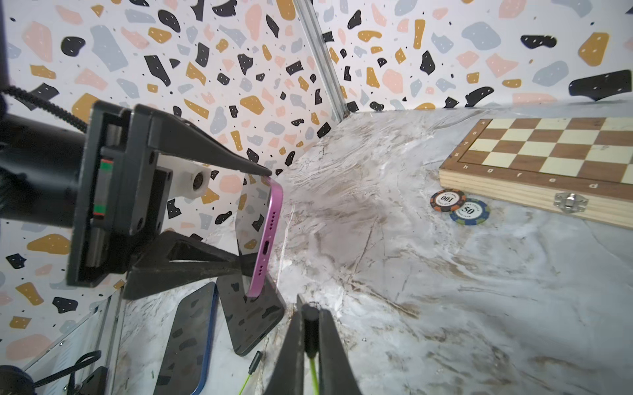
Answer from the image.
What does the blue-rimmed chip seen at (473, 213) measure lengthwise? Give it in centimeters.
roughly 3.9 centimeters

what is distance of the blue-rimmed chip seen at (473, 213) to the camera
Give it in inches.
roughly 10.2 inches

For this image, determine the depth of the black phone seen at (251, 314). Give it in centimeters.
roughly 28.7 centimeters

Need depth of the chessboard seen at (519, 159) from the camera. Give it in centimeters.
roughly 24.9 centimeters

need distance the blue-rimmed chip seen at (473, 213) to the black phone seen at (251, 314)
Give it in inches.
roughly 11.6 inches

